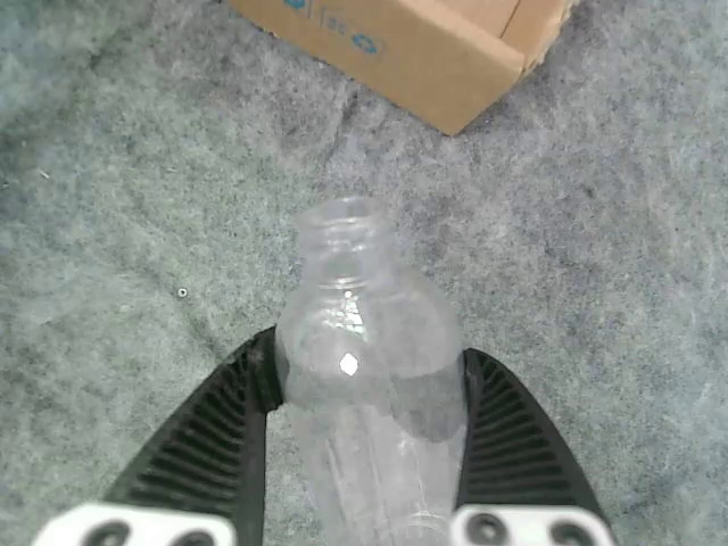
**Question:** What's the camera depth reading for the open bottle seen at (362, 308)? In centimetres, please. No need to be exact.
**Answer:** 13 centimeters

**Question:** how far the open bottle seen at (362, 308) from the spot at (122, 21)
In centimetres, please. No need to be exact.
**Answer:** 13 centimeters

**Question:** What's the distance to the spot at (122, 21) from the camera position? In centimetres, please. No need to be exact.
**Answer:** 17 centimeters

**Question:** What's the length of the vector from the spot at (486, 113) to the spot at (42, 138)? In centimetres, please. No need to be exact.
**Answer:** 15 centimeters

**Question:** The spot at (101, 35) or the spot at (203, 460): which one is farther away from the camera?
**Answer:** the spot at (101, 35)

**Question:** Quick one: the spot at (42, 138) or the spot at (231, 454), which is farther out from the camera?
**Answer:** the spot at (42, 138)

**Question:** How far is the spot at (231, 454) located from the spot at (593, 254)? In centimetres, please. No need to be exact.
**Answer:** 15 centimeters

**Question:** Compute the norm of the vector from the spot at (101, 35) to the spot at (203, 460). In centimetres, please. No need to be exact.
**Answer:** 14 centimeters

